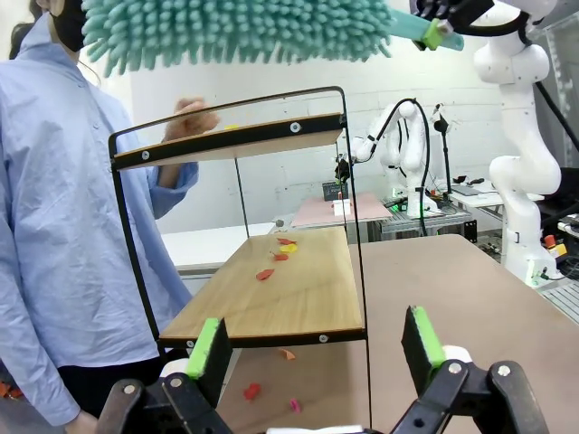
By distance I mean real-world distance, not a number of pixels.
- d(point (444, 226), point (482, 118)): 2.231 m
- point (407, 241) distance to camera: 1.016 m
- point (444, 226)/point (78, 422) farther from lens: Point (444, 226)
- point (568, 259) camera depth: 0.830 m
